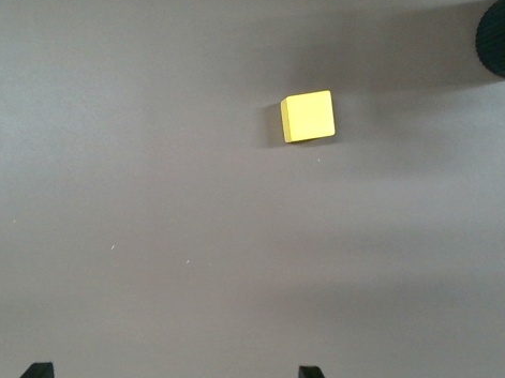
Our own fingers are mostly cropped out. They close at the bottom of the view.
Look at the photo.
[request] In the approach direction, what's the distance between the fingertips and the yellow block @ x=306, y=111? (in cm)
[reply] I'd say 31.6 centimetres.
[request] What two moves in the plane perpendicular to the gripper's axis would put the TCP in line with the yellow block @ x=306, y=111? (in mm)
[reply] Go 124 millimetres right and 151 millimetres up.
